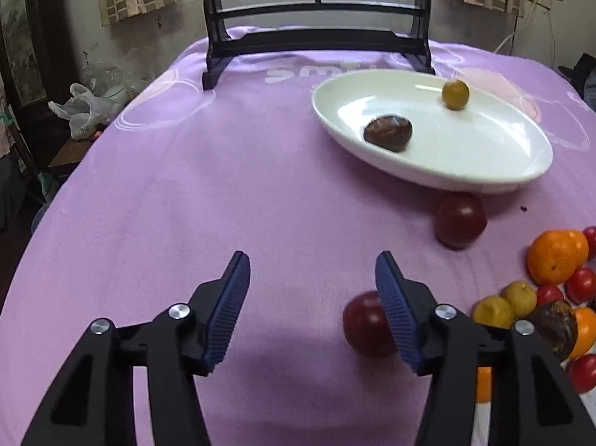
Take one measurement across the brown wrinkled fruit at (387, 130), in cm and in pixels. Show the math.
Actual size ≈ 3.8 cm
Endpoints: (368, 123), (409, 139)
Size in pixels = √((409 - 368)² + (139 - 123)²) = 44 px
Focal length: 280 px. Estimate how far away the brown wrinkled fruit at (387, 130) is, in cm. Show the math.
Depth = focal length × actual size / size in pixels = 280 × 3.8 / 44 = 24.2 cm
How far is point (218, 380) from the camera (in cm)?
12.9
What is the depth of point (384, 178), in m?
0.241
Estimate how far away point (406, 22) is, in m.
0.894
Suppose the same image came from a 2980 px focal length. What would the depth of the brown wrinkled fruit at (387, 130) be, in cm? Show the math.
Depth = focal length × actual size / size in pixels = 2980 × 3.8 / 44 = 257.4 cm
